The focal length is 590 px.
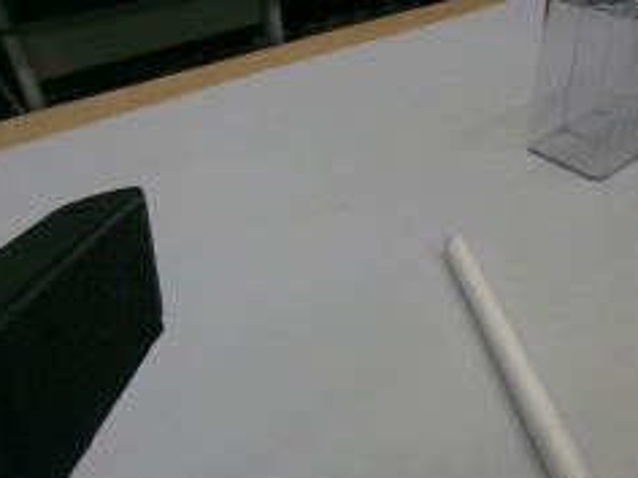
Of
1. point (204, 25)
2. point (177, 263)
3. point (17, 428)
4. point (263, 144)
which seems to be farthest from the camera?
point (204, 25)

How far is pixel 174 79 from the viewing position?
1.905 feet

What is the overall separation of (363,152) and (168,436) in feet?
0.76

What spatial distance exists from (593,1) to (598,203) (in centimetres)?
11.2

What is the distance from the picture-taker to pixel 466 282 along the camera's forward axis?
0.27 metres

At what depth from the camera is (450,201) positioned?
33.9 centimetres

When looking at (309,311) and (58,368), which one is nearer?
(58,368)

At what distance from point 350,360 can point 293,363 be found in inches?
0.94

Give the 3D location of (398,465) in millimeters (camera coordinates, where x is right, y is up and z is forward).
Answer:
(29, -80, 205)

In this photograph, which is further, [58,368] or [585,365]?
[585,365]

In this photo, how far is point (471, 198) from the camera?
0.34 m

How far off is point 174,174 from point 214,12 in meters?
1.61

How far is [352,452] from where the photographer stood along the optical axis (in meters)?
0.21

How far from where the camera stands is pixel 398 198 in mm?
347

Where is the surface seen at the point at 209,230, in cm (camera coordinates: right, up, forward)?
(-6.0, 0.5, 33.6)

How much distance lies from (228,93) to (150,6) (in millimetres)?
1446

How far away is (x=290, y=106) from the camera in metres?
0.46

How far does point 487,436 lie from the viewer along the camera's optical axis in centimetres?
21.0

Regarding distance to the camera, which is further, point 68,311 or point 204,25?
point 204,25

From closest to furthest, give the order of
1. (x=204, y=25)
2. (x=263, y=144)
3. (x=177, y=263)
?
(x=177, y=263) < (x=263, y=144) < (x=204, y=25)

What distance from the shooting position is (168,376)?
250 millimetres

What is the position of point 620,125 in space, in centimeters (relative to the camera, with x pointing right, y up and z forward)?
(17.6, 6.7, 32.4)

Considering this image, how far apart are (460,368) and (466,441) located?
0.04 metres
